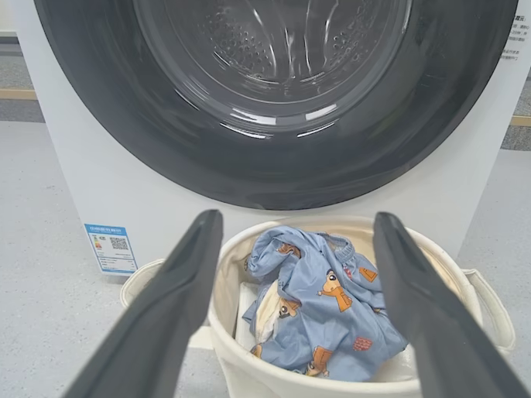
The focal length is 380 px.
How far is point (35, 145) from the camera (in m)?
1.143
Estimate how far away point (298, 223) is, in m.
0.555
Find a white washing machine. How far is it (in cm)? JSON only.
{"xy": [279, 55], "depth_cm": 47.3}
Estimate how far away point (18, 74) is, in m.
1.209
